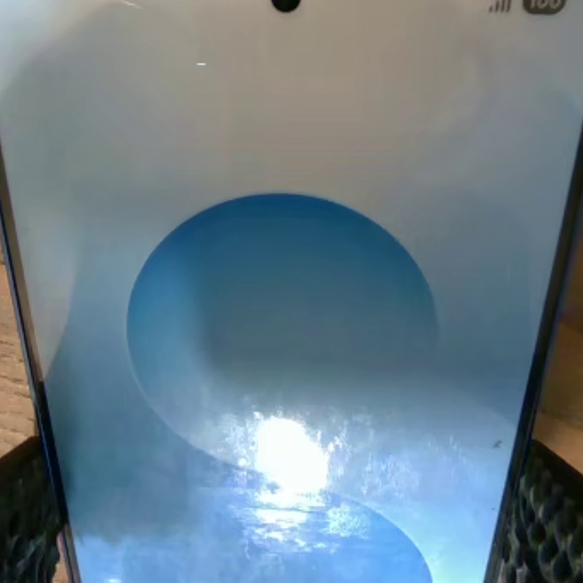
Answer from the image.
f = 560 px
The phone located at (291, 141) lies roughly 5.8 cm from the fingertips.
